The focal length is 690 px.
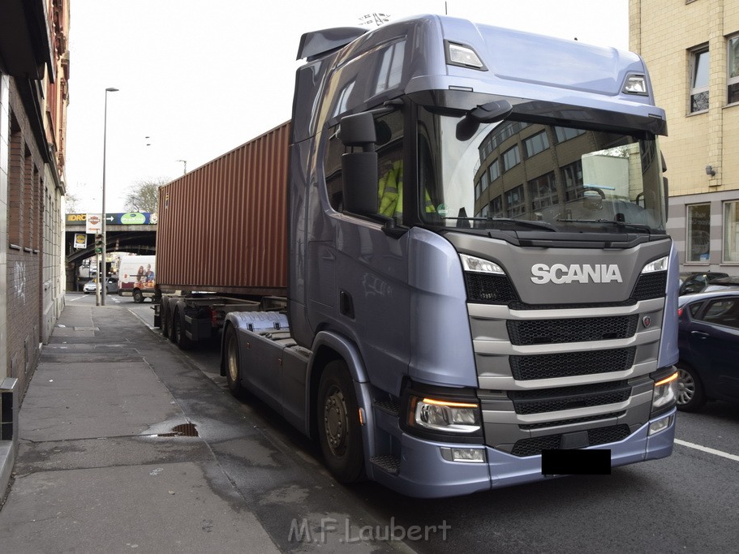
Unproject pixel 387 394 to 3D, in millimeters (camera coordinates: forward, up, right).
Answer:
(4488, -768, 117)

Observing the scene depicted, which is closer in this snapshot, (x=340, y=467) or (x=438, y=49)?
(x=438, y=49)

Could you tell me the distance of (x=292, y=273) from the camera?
241 inches

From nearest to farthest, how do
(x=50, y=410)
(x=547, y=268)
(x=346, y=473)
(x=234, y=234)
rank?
(x=547, y=268), (x=346, y=473), (x=50, y=410), (x=234, y=234)

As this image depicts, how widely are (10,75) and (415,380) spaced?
450cm

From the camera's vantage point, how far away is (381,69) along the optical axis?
4.79m

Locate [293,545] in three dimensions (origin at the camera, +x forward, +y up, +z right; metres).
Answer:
(4.13, -1.61, -0.46)

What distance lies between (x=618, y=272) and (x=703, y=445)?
290 cm

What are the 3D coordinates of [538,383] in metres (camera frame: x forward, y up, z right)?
(4.09, -0.63, 1.00)

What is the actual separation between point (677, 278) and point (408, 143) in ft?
6.91

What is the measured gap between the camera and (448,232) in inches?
159

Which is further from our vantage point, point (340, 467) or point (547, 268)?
point (340, 467)

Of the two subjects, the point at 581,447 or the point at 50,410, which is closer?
the point at 581,447

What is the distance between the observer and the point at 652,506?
474 centimetres

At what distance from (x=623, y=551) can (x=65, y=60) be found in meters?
22.4

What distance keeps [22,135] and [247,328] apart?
11.3 feet

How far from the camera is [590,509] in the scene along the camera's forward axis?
15.4 feet

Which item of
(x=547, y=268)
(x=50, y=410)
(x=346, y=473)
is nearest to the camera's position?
(x=547, y=268)

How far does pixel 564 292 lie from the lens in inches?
163

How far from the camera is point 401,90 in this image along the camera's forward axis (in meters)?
4.40

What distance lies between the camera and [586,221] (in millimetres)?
4423

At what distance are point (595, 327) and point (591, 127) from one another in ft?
4.52

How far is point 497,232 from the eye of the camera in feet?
13.3
